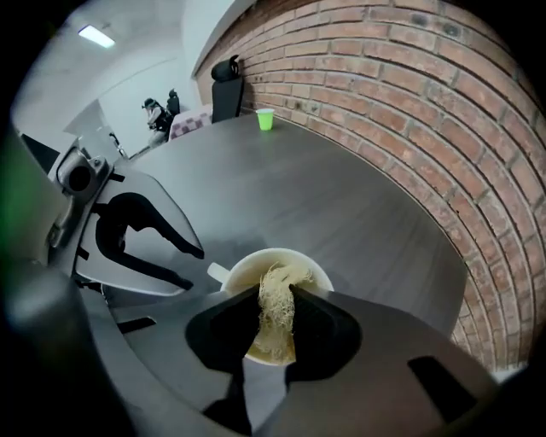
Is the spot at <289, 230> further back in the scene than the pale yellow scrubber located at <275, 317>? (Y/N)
Y

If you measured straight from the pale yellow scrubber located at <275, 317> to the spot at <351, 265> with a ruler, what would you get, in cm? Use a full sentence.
From the pale yellow scrubber located at <275, 317> to the spot at <351, 265> it is 16.0 cm.

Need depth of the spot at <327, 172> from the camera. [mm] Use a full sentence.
From where the picture was taken, the spot at <327, 172> is about 317 mm away.

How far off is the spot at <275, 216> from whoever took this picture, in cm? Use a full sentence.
From the viewpoint of this photo, the spot at <275, 216> is 24.2 cm away.

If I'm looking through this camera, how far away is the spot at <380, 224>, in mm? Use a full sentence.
From the lens, the spot at <380, 224> is about 226 mm away.

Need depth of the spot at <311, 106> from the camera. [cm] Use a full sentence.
The spot at <311, 106> is at a depth of 42.2 cm.

